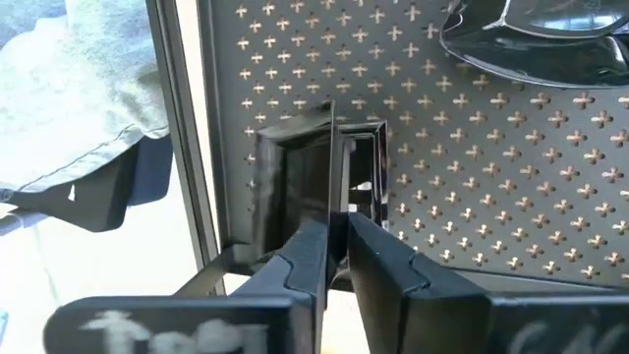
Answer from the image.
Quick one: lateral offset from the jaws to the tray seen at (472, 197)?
Just about 6.8 centimetres to the right.
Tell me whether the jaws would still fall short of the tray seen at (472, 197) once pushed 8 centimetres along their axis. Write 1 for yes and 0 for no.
0
